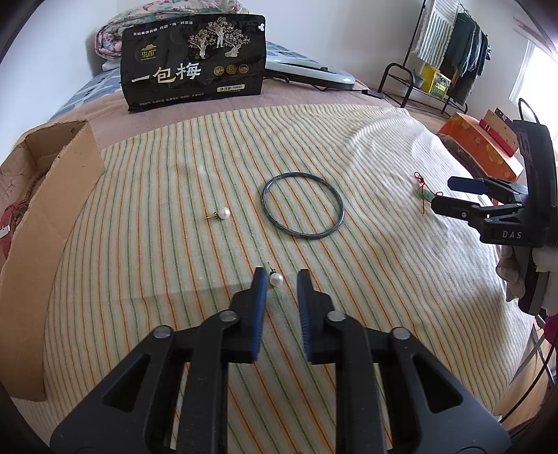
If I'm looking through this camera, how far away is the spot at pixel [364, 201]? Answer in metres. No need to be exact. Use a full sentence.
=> The range from the camera to the spot at pixel [364, 201] is 0.20 m.
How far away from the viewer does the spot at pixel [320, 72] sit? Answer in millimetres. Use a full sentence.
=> The camera sees the spot at pixel [320, 72] at a depth of 362 mm.
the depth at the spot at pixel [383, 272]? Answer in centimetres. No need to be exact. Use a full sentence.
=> In camera coordinates, the spot at pixel [383, 272] has a depth of 15 cm.
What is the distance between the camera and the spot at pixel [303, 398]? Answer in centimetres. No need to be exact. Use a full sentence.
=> The camera sees the spot at pixel [303, 398] at a depth of 9 cm.
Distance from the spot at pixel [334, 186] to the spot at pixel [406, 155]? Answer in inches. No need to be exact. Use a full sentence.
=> The 3D distance between the spot at pixel [406, 155] and the spot at pixel [334, 186] comes to 7 in.
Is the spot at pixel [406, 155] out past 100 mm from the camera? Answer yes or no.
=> yes
